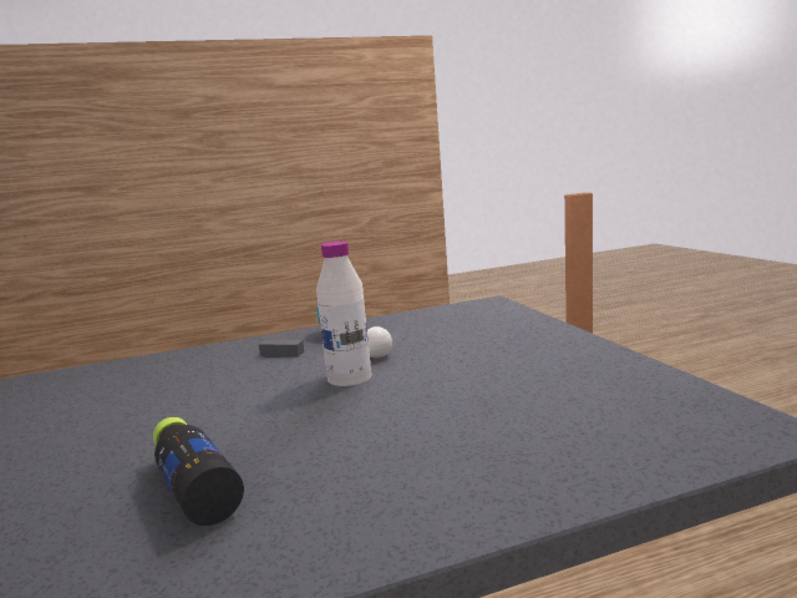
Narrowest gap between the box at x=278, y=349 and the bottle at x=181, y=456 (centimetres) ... 24.3
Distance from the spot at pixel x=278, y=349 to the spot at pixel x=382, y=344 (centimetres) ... 15.3
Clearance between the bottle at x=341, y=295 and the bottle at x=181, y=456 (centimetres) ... 17.3
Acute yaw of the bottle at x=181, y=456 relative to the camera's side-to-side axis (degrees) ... 55
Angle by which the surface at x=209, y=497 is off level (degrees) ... 90
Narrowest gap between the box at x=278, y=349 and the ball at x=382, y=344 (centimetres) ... 9.1
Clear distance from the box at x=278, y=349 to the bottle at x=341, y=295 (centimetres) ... 9.0
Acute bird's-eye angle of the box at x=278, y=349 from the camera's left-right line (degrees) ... 15
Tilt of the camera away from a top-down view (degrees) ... 76
